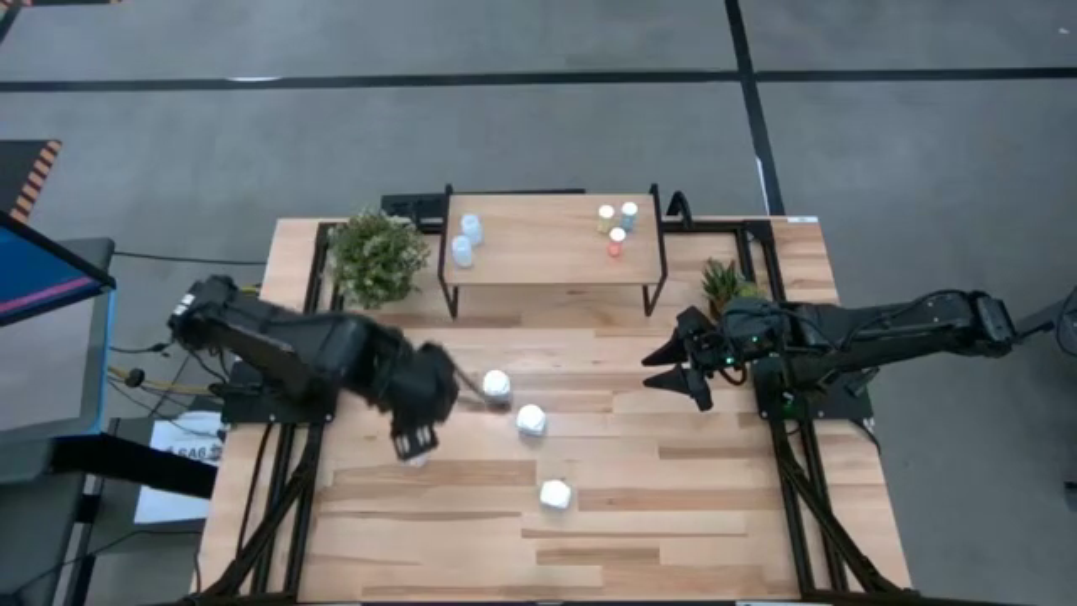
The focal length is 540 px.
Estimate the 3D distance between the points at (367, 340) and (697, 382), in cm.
44.8
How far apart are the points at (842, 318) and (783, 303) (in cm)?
7.8
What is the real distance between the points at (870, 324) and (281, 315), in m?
0.756
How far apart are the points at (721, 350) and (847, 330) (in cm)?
16.9
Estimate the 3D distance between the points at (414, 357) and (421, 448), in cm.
11.7
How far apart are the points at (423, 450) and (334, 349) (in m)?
0.203
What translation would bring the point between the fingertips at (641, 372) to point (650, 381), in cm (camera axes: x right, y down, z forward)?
0.6, 0.9, -3.4
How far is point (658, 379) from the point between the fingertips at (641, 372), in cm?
4.8
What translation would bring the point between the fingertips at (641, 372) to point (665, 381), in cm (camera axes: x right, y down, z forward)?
2.7, 0.7, -4.6
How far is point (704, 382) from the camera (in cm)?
75.4
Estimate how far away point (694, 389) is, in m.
0.753
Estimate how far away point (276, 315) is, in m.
0.594
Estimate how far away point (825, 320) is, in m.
0.749
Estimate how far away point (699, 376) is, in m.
0.763
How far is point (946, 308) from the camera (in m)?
0.716
